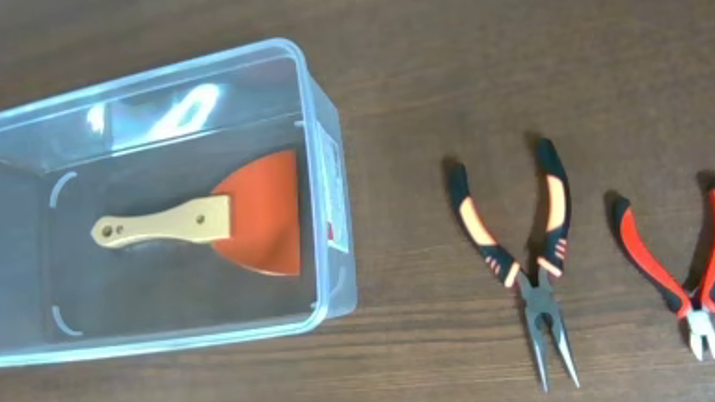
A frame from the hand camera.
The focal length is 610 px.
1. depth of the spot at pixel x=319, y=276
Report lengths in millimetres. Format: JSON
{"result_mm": 353}
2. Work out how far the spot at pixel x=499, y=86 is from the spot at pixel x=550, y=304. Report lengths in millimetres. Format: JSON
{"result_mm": 159}
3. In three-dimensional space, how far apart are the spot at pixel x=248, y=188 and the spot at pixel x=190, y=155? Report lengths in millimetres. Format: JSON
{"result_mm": 73}
